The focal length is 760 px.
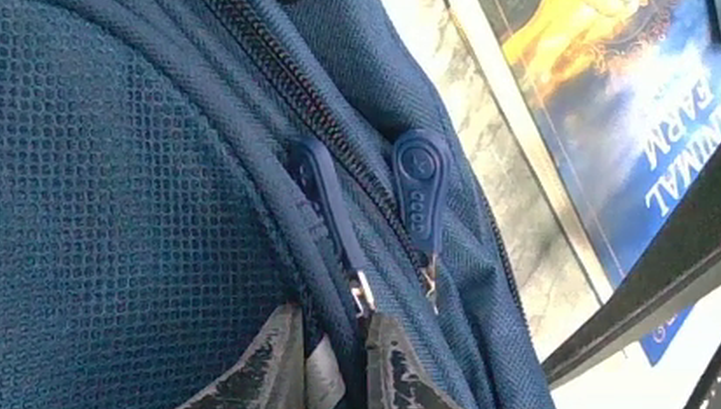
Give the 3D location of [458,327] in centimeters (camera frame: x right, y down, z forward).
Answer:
(2.3, 2.9, 17.7)

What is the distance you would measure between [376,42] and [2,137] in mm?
78

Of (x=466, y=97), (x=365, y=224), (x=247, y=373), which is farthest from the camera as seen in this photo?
(x=466, y=97)

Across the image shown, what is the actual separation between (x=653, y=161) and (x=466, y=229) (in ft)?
0.480

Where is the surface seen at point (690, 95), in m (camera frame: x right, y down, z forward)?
(0.136, -0.045, 0.309)

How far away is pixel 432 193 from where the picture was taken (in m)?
0.170

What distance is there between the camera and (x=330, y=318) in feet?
0.488

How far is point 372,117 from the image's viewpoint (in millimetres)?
172

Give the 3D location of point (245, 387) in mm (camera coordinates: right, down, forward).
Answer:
(-15, 24, 100)

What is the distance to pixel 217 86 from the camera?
157 millimetres

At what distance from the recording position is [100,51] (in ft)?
0.496

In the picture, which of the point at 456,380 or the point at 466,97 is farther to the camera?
the point at 466,97

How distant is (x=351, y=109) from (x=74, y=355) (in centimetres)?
7.8

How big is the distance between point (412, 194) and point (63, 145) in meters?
0.074

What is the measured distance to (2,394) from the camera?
0.141 meters

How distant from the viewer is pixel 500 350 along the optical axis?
0.180 metres

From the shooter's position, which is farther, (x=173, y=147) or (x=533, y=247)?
(x=533, y=247)

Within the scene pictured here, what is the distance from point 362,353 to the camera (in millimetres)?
148

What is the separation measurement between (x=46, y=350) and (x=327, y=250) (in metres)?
0.058

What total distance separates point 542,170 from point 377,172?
11.3 centimetres

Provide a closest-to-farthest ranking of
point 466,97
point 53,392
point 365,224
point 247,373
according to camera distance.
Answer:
1. point 247,373
2. point 53,392
3. point 365,224
4. point 466,97

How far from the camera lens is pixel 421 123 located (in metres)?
0.173

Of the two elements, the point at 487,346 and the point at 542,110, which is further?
the point at 542,110
